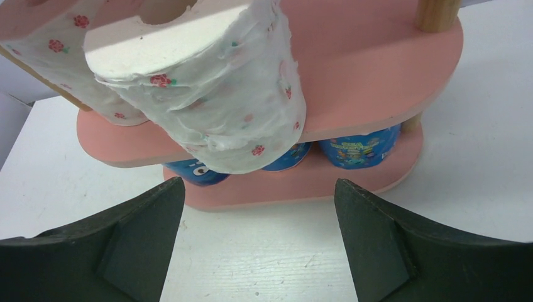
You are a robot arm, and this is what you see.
**What is the projected distance from the fingertips to the light wooden post near (437, 12) along the approach direction in cm?**
around 13.3 cm

**Sideways adjustment for the light wooden post near (437, 12) in cm?**
right by 13.7 cm

**Sideways distance, fingertips to the white roll near (202, 67) in cm?**
left by 2.4 cm

**What distance is the white roll near (202, 67) from the camera at in cm?**
around 12.1 cm

